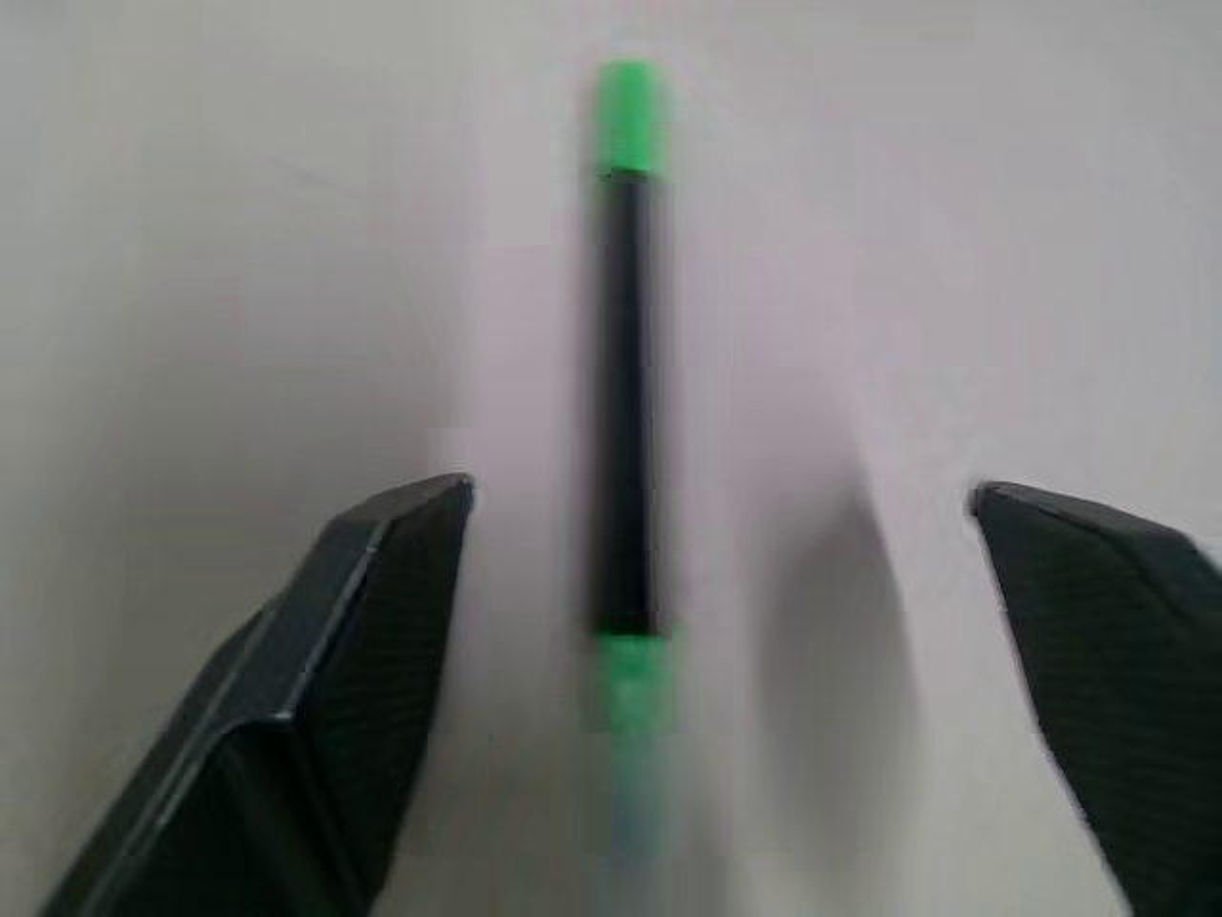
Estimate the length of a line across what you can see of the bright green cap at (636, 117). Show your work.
Physical size ≈ 1.2 cm
Opposite edges: (598, 117), (659, 117)
Size in the image = 659 − 598 = 61 px
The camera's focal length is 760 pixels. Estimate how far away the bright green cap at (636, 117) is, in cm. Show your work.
Distance = focal length × physical size / size in the image = 760 × 1.2 / 61 = 15.0 cm
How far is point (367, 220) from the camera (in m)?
0.126
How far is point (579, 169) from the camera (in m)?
0.136
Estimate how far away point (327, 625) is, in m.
0.062
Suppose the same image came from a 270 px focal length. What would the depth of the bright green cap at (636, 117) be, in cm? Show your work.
Distance = focal length × physical size / size in the image = 270 × 1.2 / 61 = 5.3 cm
